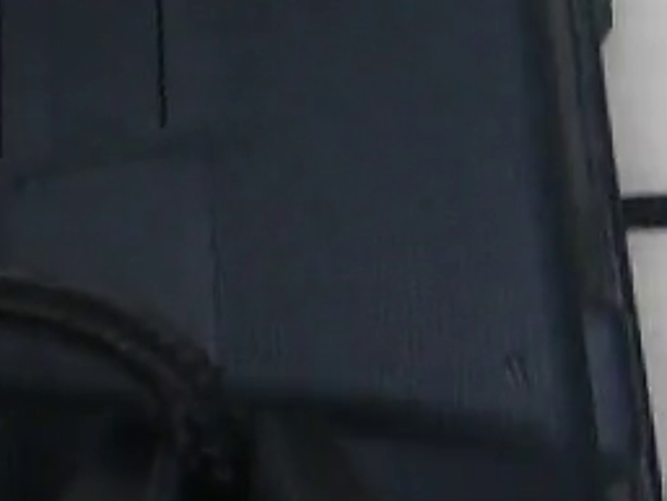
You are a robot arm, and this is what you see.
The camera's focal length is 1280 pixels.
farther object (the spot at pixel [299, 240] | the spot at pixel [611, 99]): the spot at pixel [611, 99]
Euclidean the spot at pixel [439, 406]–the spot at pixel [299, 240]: 3.7 centimetres
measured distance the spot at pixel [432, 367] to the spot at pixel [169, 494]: 11.8 centimetres
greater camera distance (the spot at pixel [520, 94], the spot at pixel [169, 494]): the spot at pixel [520, 94]
